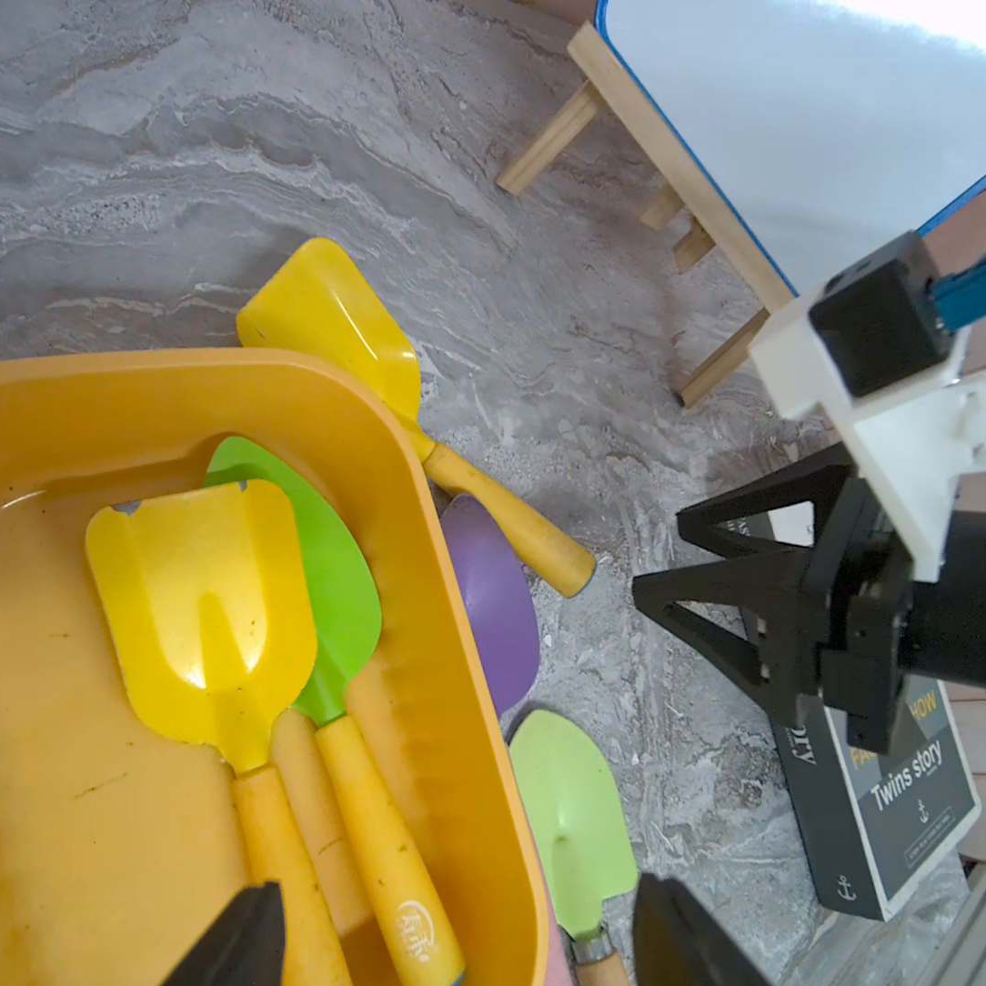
Which of these two is closer to the gripper's fingertips: the yellow scoop shovel at (x=314, y=312) or the whiteboard at (x=848, y=111)? Answer: yellow scoop shovel
Which way across the photo must the green shovel at (x=423, y=945) be dragged so that it reaches the whiteboard at (x=848, y=111)? Answer right or left. Answer: right
To head to the green shovel at (x=423, y=945), should the yellow scoop shovel at (x=314, y=312) move down or up in the image? Answer: down
